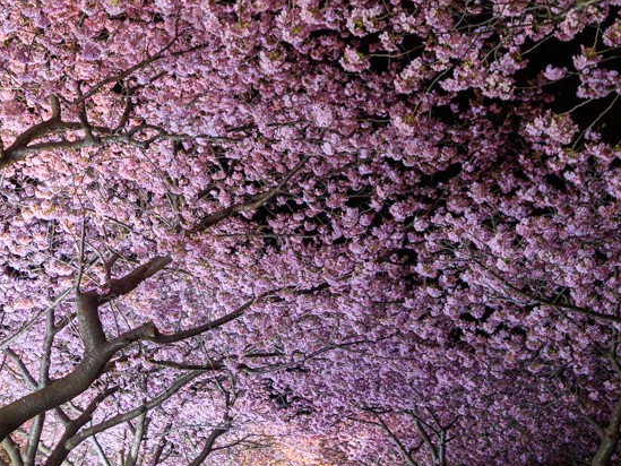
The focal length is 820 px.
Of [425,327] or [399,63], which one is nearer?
[399,63]

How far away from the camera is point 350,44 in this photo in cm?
1228

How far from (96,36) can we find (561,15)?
22.7 ft

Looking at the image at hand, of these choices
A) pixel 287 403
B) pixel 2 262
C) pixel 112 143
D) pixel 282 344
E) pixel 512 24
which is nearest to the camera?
pixel 512 24

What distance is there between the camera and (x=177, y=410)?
23.1m

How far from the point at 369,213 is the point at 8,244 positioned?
6.84 meters

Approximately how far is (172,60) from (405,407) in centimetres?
1476

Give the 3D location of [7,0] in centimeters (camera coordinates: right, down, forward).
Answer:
(-366, -280, 973)

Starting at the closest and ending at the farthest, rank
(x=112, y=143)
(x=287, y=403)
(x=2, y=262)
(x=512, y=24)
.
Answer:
1. (x=512, y=24)
2. (x=112, y=143)
3. (x=2, y=262)
4. (x=287, y=403)

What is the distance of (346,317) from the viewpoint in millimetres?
18286

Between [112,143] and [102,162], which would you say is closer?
[112,143]

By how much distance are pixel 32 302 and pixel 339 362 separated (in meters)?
8.63

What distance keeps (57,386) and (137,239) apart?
4635 mm

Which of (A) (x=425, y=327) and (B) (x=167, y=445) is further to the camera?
(B) (x=167, y=445)

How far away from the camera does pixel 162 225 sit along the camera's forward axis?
14.3 m

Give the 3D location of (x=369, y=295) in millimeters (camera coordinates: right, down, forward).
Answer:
(1196, 1323, 17244)

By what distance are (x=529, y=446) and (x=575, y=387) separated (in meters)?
5.51

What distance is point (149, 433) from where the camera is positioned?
2507 centimetres

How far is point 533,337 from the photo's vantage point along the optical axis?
16630mm

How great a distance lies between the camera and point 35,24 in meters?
10.4

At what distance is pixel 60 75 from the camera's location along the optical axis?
11.3 meters

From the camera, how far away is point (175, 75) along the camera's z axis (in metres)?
11.8

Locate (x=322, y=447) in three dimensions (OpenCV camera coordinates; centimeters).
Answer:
(45, 850, 3232)
